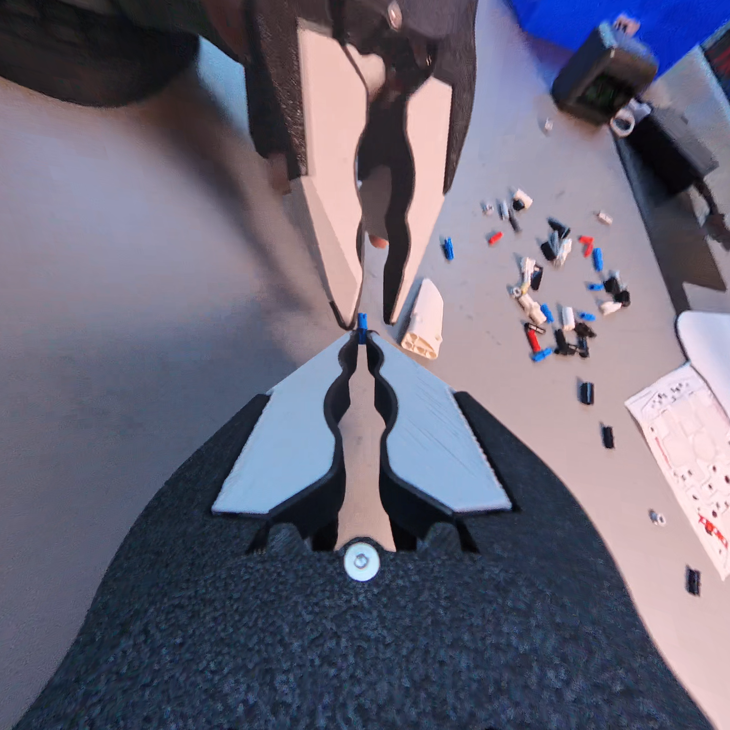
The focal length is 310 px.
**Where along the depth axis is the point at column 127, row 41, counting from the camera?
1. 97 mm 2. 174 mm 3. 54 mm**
2

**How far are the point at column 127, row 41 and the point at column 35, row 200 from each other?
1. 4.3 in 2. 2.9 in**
1

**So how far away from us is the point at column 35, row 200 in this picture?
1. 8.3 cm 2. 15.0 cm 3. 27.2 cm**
2

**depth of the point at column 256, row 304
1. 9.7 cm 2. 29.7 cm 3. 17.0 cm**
3

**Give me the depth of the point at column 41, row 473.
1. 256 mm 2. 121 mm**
2

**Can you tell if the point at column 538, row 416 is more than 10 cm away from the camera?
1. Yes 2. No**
1

